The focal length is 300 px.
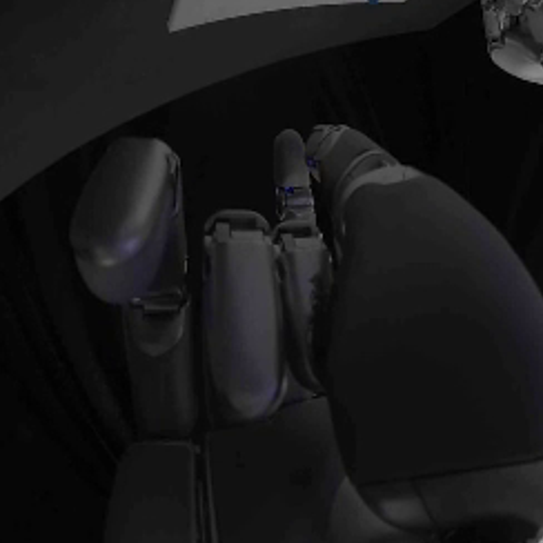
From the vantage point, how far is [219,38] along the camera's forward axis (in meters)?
0.271

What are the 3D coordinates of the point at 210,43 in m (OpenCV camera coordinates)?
(-0.072, -0.180, 0.272)

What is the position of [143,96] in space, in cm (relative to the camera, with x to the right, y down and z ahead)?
(-14.7, -14.3, 29.6)

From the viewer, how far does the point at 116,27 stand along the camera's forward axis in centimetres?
17.7

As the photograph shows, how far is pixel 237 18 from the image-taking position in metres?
0.254

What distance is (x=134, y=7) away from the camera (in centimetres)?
16.9

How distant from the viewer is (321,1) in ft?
0.903

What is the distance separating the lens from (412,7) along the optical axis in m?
0.431

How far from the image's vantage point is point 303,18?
31.8 centimetres

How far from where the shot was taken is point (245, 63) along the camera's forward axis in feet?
1.188

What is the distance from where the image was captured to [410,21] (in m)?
0.517
